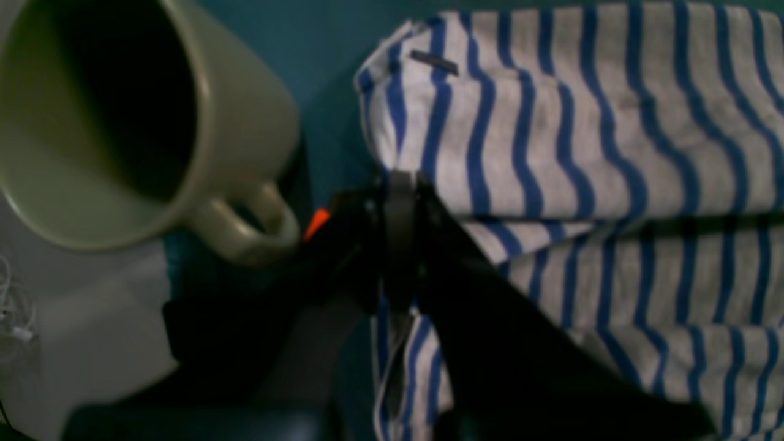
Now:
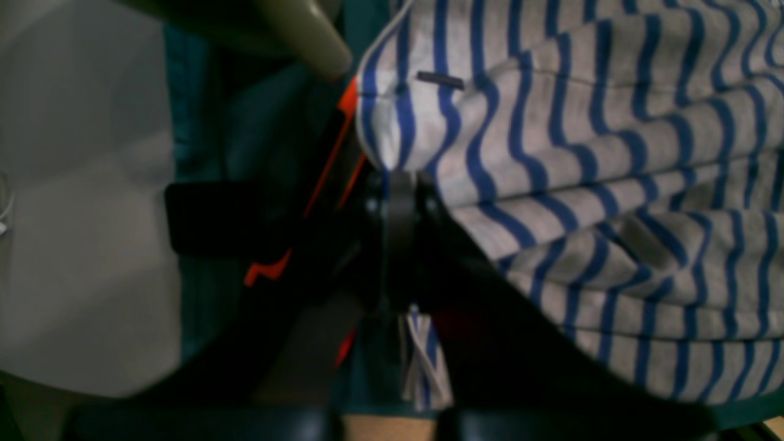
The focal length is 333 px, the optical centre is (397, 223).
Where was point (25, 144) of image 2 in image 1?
[41, 263]
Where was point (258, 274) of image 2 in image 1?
hidden
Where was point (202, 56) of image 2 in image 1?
hidden
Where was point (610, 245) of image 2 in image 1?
hidden
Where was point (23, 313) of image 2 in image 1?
[56, 405]
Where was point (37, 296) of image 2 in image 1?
[66, 391]
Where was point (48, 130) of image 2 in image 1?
[59, 252]
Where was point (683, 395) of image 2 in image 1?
out of view
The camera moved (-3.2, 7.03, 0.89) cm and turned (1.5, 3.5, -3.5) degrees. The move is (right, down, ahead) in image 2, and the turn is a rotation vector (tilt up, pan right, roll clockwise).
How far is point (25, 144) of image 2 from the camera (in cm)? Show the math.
In image 1: (41, 263)
Lens distortion: too large to triangulate
Depth ≈ 21.1 cm
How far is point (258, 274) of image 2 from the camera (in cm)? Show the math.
In image 1: hidden, so can't triangulate
Depth ≈ 18.4 cm
